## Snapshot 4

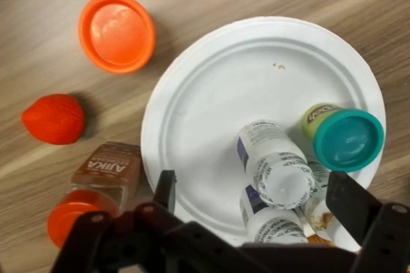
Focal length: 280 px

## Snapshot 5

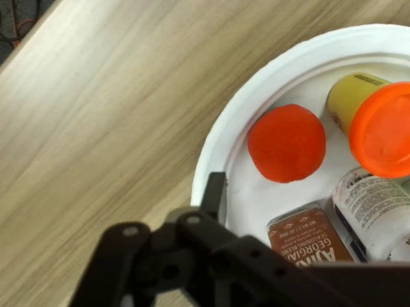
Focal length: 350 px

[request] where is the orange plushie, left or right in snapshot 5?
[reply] right
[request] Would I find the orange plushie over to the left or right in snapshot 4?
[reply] left
